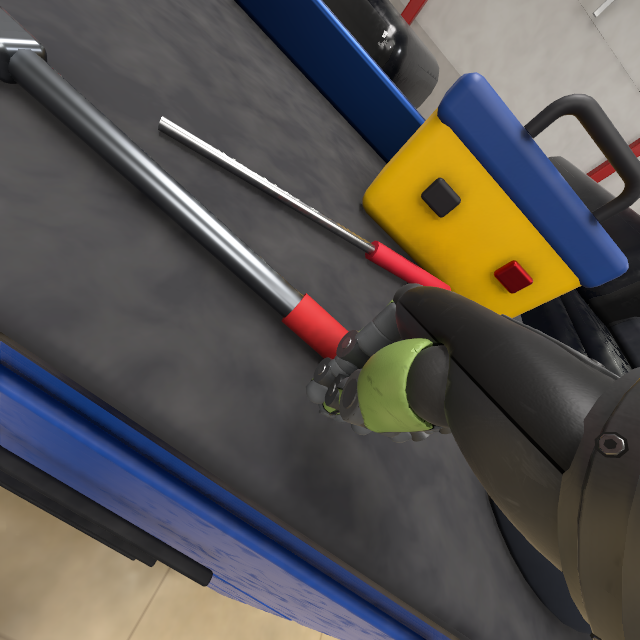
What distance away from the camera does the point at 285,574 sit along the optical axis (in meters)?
0.24

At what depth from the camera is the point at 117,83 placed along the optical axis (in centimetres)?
24.2

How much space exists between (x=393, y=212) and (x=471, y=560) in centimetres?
36.0

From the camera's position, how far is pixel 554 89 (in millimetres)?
4404

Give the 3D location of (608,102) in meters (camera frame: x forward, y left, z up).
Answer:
(4.303, -4.188, 3.157)

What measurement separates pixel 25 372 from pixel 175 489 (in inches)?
5.01

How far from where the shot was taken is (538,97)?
451.0cm

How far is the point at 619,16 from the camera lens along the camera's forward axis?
381.8 centimetres

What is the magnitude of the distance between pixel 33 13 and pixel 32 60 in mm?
104

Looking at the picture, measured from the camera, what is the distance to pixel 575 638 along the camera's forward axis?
0.25 metres

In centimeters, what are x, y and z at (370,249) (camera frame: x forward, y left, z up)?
(33.8, -5.8, 8.0)

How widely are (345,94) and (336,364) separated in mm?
578

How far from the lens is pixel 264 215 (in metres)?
0.27

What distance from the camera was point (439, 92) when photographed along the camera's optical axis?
15.874ft

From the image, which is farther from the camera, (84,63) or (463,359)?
(84,63)

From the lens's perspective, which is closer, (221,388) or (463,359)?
(463,359)

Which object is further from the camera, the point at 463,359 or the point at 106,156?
the point at 106,156

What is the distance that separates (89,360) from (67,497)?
9.27 inches

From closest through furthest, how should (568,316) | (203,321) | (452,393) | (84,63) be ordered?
1. (452,393)
2. (203,321)
3. (84,63)
4. (568,316)

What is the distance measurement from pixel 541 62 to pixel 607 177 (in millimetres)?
2090

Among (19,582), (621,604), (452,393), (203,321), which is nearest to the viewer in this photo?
(621,604)

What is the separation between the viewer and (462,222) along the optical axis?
36.6 centimetres

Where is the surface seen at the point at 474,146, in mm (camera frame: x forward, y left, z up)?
(314, -164, 184)
